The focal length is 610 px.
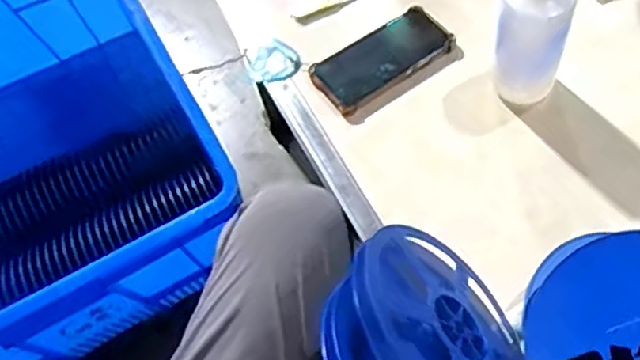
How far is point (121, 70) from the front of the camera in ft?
4.32

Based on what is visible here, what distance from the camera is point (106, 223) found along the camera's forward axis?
39.67 inches

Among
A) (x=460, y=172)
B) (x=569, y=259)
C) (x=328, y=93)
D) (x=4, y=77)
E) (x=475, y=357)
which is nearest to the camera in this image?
(x=475, y=357)

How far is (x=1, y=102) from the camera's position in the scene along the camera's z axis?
128.4 centimetres

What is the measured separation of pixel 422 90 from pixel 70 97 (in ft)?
2.96

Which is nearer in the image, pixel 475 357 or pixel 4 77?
pixel 475 357

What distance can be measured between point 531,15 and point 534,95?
10.5cm

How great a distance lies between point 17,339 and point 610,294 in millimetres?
634

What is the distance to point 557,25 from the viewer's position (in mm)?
552

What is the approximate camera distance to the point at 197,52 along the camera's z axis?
58.73 inches

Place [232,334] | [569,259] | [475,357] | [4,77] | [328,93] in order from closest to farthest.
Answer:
[475,357] → [569,259] → [232,334] → [328,93] → [4,77]

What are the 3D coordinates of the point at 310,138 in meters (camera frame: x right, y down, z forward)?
(-0.008, -0.045, 0.655)

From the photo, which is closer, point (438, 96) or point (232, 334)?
point (232, 334)

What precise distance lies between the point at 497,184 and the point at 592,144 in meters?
0.12

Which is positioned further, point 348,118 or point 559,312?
point 348,118

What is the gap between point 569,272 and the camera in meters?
0.45

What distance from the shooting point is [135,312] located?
0.95m

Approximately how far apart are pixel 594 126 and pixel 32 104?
3.615 feet

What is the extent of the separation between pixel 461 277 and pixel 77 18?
98.6cm

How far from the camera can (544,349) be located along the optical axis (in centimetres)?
44.4

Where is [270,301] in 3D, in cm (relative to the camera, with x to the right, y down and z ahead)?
(-3.9, 10.5, 55.9)

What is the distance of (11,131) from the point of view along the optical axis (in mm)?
1327

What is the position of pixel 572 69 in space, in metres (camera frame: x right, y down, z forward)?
(0.285, -0.124, 0.650)
